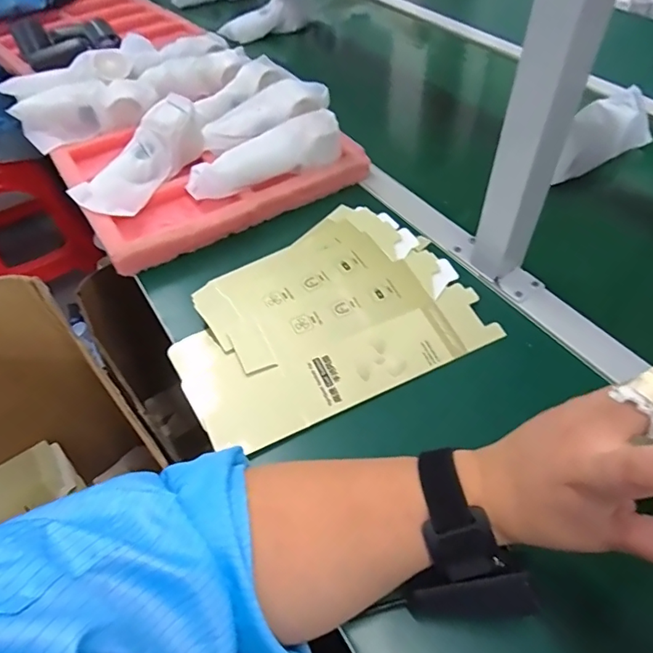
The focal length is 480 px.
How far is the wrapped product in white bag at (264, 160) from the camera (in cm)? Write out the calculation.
Edges: (188, 181), (341, 133)
Actual size ≈ 19.1 cm
Size in pixels = √((341 - 188)² + (181 - 133)²) = 160 px
Depth = focal length · actual size / size in pixels = 480 · 19.1 / 160 = 57.3 cm
